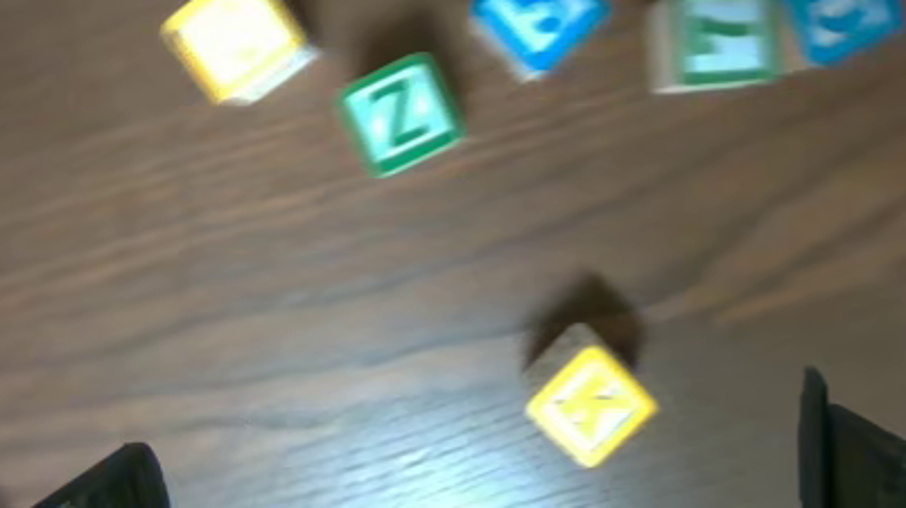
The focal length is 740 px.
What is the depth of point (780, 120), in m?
0.256
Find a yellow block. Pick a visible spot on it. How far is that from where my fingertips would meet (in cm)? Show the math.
Where the fingertips would meet: pixel (459, 489), depth: about 9.5 cm
Yellow block: pixel (590, 407), depth: about 23.4 cm
Ahead = object depth - fingertip depth = 23.4 - 9.5 = 13.9 cm
Right of the fingertips: about 4.2 cm
Down from the fingertips: about 2.5 cm
Straight-line distance = sqrt(ahead^2 + right^2 + down^2) = sqrt(13.9^2 + 4.2^2 + 2.5^2) = 14.7 cm
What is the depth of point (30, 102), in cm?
25.6
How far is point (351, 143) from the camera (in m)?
0.257
